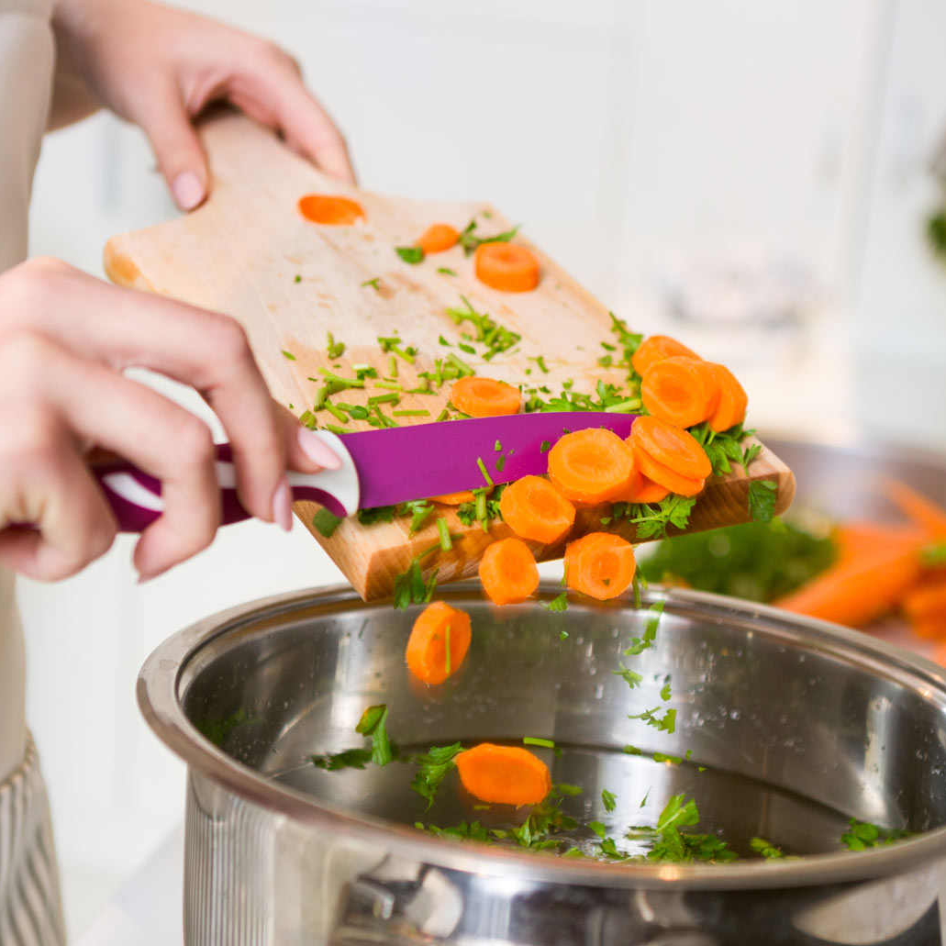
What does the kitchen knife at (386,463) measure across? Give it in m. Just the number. 0.026
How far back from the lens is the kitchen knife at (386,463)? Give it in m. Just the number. 0.708
